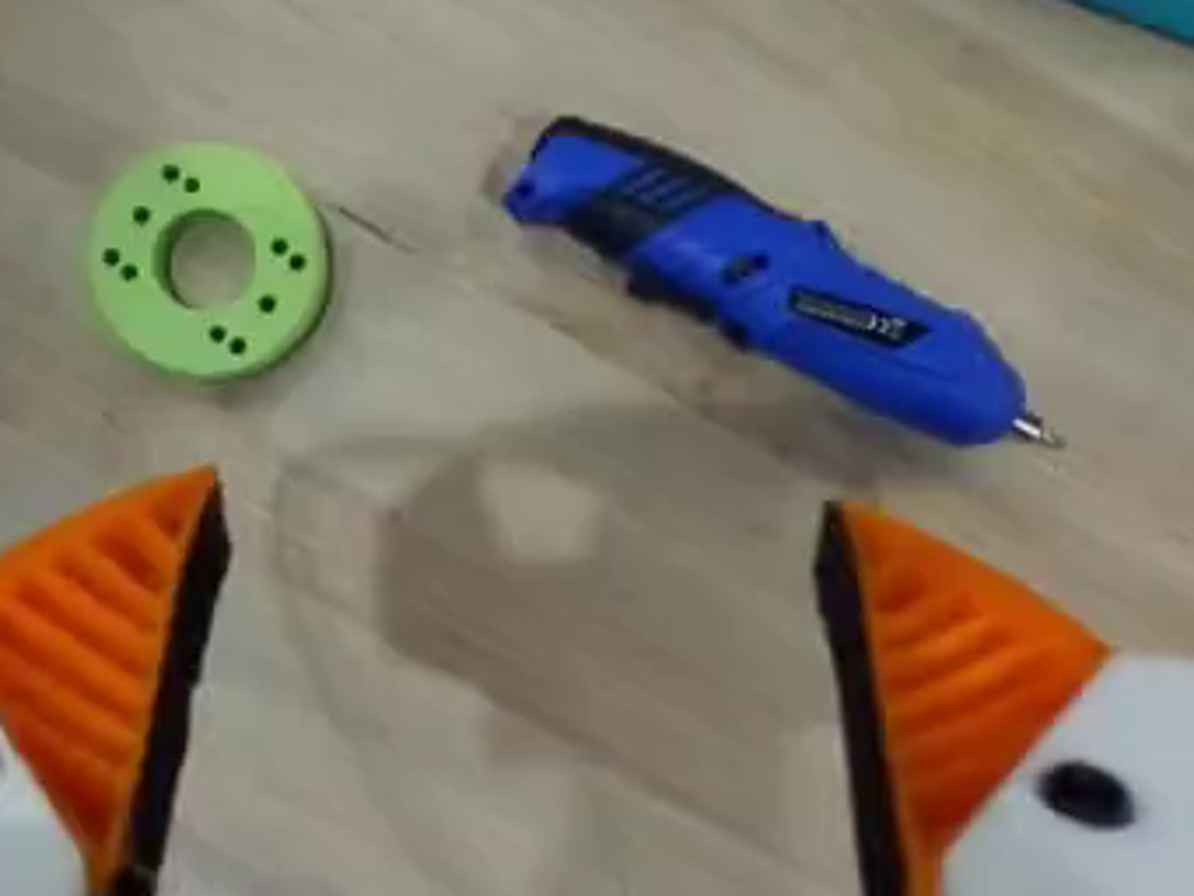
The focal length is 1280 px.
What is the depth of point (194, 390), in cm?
49.7
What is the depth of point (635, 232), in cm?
46.4
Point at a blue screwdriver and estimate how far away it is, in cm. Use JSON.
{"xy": [740, 264], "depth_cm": 46.1}
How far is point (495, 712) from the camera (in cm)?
49.9
